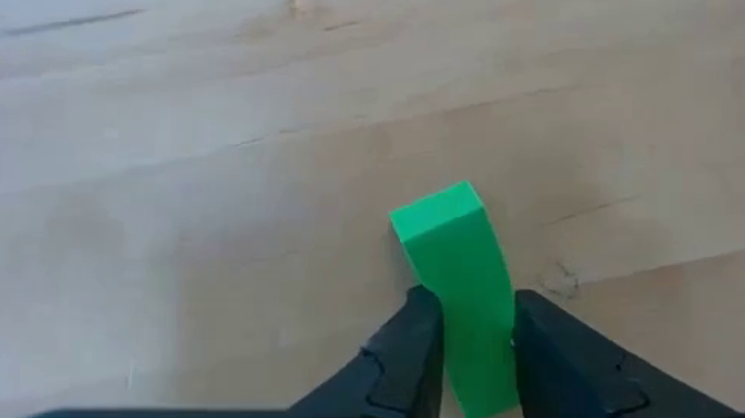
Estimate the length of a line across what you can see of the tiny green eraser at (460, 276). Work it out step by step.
Actual size: about 4.8 cm
Endpoints: (431, 195), (509, 409)
Apparent size = sqrt((509 - 431)^2 + (409 - 195)^2) = 228 px
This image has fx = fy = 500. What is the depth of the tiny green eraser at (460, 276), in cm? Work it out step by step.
Distance from the camera = focal length * actual size / apparent size = 500 * 4.8 / 228 = 10.5 cm
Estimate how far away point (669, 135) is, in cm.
10.4
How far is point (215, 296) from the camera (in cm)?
10.4
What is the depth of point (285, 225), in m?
0.103
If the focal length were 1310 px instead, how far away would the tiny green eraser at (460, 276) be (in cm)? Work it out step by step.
Distance from the camera = focal length * actual size / apparent size = 1310 * 4.8 / 228 = 27.6 cm
